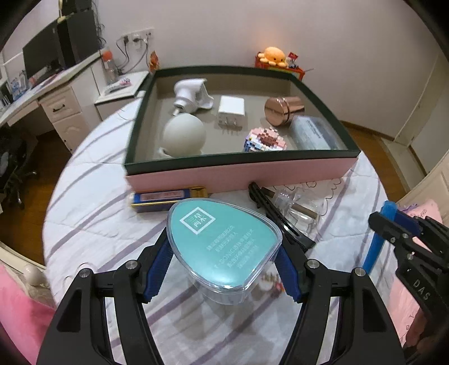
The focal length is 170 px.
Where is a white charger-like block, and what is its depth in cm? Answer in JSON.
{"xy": [231, 110], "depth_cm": 23.2}
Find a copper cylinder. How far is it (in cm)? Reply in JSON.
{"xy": [281, 109], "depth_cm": 22.7}
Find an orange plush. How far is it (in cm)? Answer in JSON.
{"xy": [273, 56], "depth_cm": 85.1}
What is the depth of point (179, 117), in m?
0.150
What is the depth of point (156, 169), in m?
0.142
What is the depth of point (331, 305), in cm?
12.1
